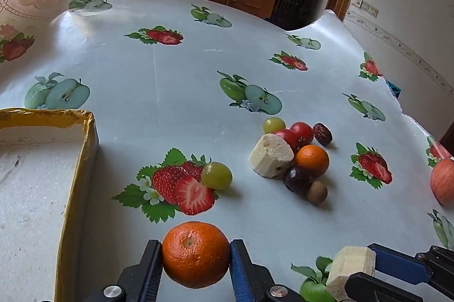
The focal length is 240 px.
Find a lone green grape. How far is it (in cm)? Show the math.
Position in the image: (217, 174)
Edge pixels: (202, 170), (231, 181)
Size in the image = sqrt((231 - 202)^2 + (181 - 170)^2) = 31 px
Physical size ≈ 2.7 cm
Distance = focal length * physical size / size in the image = 240 * 2.7 / 31 = 20.9 cm
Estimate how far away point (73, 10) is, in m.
0.316
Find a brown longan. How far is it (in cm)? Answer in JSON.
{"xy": [316, 191], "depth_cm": 19.7}
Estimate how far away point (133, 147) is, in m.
0.223
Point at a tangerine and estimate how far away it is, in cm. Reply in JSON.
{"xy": [195, 255], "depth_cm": 10.6}
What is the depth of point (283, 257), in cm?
17.2
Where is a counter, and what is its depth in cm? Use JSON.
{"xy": [168, 94], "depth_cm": 26.2}
